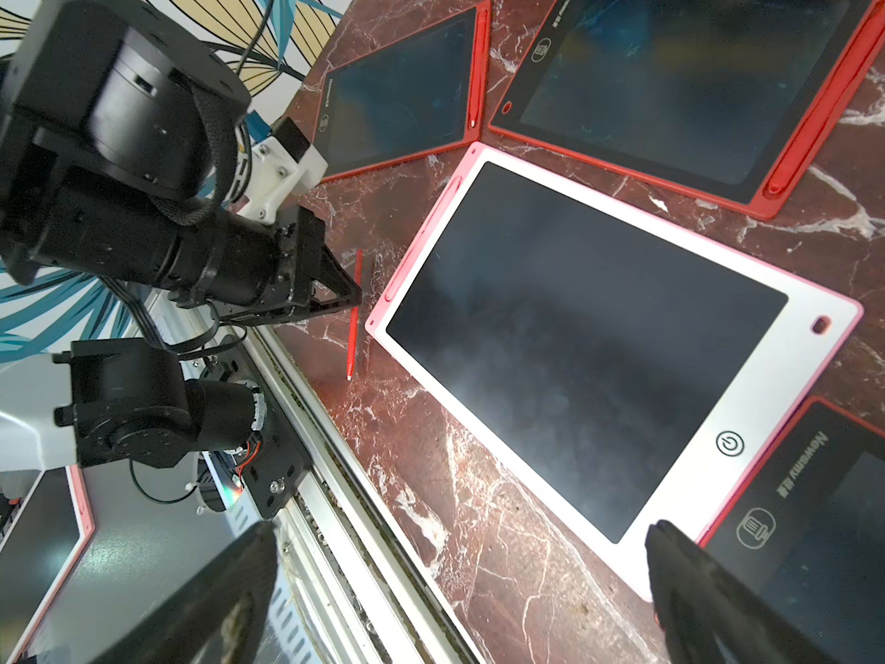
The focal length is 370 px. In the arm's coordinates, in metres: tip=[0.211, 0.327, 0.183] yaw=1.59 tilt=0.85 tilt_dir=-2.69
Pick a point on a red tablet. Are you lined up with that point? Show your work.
Red tablet: pixel (698, 98)
Where the gripper would land if lowered vertically: (574, 484)
Error right in the image ~ 0.102 m
Error up in the image ~ 0.233 m
Image right, in the arm's axes = (cos(yaw), sin(yaw)) = (cos(1.59), sin(1.59)) = (-0.019, 1.000)
Image up, in the arm's axes = (-sin(yaw), cos(yaw)) = (-1.000, -0.019)
Move = error right * image right + error up * image up = 0.102 * (-0.019, 1.000) + 0.233 * (-1.000, -0.019) = (-0.235, 0.098) m
Goal = tip + move = (0.211, 0.327) + (-0.235, 0.098) = (-0.024, 0.425) m
Distance to move = sqrt((-0.235)**2 + 0.098**2) = 0.255 m
Lined up (within 0.02 m)? 0.255 >= 0.02, so no
